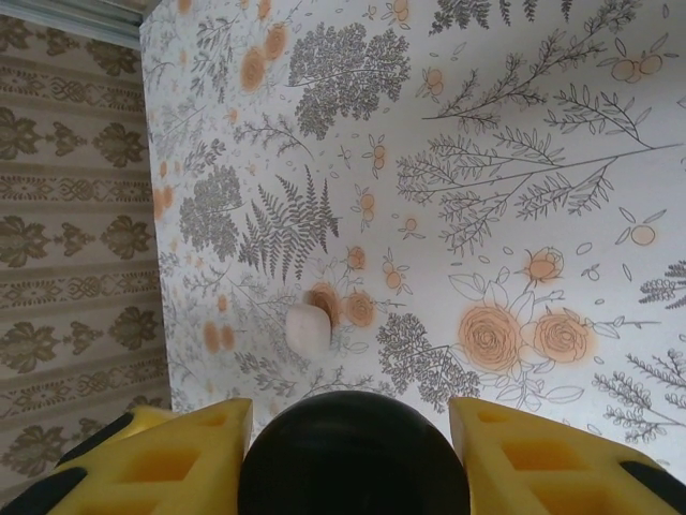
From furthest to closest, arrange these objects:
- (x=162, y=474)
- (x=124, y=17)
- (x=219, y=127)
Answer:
(x=124, y=17), (x=219, y=127), (x=162, y=474)

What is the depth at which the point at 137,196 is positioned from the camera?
65.9 cm

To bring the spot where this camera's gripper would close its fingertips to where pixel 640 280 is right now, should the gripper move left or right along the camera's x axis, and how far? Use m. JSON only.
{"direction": "right", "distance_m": 0.137}

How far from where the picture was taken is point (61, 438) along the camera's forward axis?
581 mm

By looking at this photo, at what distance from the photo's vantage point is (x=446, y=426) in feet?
0.913

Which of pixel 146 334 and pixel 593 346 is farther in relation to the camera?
pixel 146 334

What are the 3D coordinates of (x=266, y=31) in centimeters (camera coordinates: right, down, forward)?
(-7.4, -20.8, 38.4)

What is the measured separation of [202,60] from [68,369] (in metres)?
0.463

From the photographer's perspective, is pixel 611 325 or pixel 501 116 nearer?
pixel 611 325

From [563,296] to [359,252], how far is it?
148 mm

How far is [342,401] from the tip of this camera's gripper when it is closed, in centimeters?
1.1

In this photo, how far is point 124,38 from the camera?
637 millimetres

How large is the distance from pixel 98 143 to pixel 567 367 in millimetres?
672

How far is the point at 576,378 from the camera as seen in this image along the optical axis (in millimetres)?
219

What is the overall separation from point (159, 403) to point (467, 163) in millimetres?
639

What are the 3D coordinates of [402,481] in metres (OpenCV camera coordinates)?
(0.010, 0.041, 0.077)

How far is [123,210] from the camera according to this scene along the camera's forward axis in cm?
64.4

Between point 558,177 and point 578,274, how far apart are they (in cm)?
5.1

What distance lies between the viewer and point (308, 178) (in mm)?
358

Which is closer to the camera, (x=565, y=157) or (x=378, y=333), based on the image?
(x=565, y=157)

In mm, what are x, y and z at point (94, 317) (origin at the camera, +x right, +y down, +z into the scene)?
(-372, 89, 614)

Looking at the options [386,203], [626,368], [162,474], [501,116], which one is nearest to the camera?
[162,474]

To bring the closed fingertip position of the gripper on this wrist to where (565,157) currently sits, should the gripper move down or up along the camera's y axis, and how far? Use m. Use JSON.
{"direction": "up", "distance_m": 0.087}

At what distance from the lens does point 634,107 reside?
0.192 meters

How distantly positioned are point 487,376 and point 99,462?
0.755 feet

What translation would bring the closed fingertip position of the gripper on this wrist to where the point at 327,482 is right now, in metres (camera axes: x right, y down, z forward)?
(-0.005, 0.007, -0.015)

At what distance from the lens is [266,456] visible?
81 millimetres
